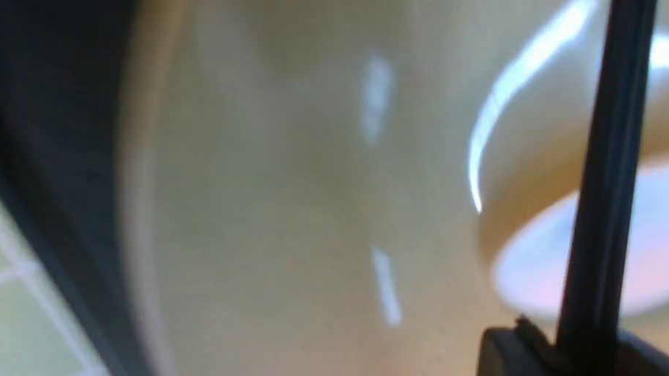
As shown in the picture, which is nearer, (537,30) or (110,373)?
(537,30)

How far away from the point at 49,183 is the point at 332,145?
0.091 meters

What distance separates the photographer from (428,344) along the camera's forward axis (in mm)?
226

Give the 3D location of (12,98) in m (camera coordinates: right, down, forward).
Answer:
(-0.095, -0.027, 0.195)

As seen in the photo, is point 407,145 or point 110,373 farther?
point 110,373

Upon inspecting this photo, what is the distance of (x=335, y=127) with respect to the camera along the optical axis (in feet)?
0.631

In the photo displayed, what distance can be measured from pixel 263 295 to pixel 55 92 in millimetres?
90

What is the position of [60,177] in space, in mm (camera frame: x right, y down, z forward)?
(-86, -3, 206)

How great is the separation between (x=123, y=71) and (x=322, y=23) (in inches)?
2.30

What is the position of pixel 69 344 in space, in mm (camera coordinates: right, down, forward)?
(-96, 57, 238)

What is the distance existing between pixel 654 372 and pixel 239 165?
133mm

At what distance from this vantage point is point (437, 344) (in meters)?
0.225

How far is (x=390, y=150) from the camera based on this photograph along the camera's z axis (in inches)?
7.66

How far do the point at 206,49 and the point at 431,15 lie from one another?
6.1 cm

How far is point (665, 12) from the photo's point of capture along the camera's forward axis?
175 mm

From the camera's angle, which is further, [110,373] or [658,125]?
[110,373]

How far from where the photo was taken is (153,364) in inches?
9.38

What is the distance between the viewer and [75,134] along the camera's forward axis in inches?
7.83

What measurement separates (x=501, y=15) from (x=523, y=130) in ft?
0.109

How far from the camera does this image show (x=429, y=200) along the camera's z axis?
0.660 ft

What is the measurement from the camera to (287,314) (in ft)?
0.734
